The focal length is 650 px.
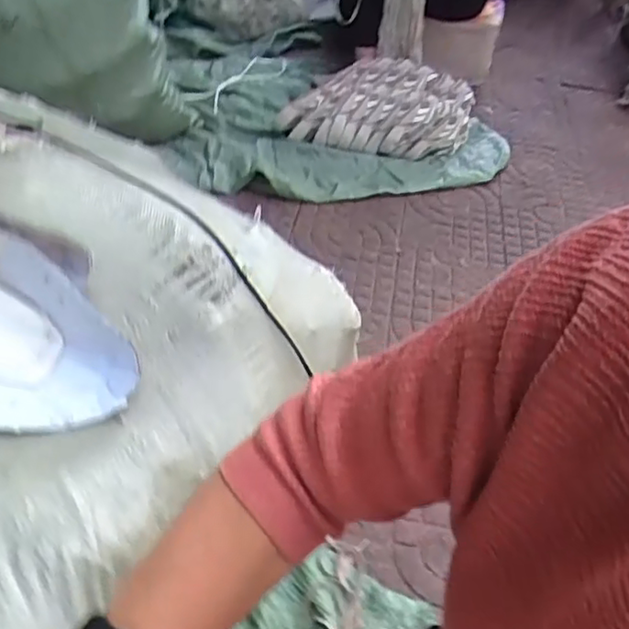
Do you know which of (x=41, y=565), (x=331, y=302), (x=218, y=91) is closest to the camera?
(x=41, y=565)

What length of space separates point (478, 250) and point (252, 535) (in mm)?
1215

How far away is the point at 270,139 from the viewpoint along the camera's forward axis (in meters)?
1.69

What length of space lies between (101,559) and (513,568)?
0.40m

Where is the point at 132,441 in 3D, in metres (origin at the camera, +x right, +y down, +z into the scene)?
(-0.177, 0.124, 0.634)

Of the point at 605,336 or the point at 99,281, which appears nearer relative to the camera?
the point at 605,336

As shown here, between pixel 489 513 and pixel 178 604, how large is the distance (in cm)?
16.6

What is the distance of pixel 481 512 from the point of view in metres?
0.29

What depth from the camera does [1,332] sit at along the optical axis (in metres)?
0.60

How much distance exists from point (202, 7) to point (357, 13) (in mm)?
495

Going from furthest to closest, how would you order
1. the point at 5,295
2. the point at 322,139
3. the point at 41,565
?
the point at 322,139 > the point at 5,295 > the point at 41,565

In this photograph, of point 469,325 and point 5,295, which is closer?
point 469,325

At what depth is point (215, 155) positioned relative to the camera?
161.3 cm

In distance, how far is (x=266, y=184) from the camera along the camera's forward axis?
1.55 m

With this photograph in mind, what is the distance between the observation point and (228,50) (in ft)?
6.64

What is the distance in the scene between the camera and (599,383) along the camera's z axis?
23.9cm

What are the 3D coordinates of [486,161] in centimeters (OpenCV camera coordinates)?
(44.9, -39.9, 169.9)

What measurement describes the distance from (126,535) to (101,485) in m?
0.05

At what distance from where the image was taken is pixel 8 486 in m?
0.55

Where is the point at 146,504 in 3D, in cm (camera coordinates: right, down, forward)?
(-15.7, 17.7, 60.5)

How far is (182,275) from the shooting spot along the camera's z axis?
74.5cm

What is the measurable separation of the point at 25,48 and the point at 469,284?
102.2 cm

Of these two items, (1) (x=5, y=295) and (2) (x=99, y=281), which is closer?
(1) (x=5, y=295)
